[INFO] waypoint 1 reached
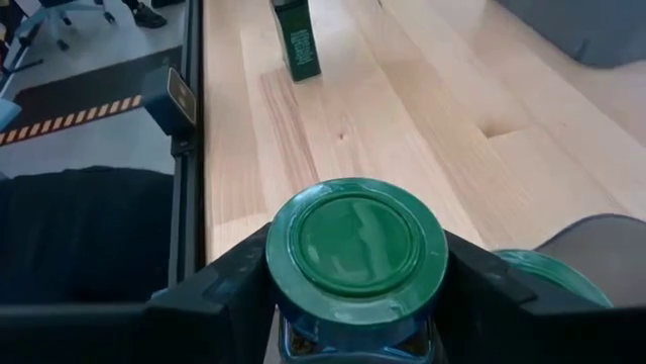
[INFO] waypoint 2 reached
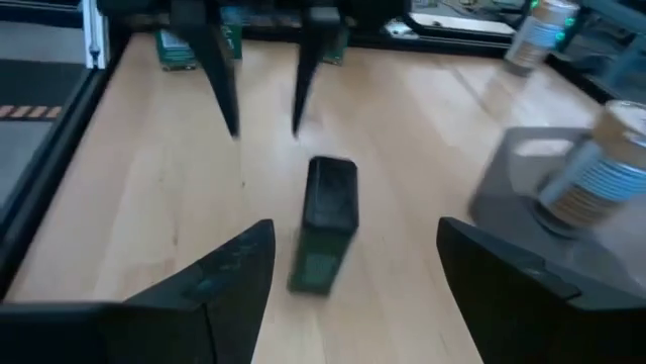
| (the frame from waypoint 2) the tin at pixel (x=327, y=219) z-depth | 17 cm |
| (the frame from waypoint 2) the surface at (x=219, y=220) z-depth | 26 cm |
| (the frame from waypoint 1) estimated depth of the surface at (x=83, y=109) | 173 cm |
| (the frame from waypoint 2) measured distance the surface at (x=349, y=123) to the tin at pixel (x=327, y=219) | 23 cm |
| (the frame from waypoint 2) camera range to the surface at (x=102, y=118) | 32 cm |
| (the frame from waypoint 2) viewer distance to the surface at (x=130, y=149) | 30 cm |
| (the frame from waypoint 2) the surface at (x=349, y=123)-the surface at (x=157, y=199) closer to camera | the surface at (x=157, y=199) |
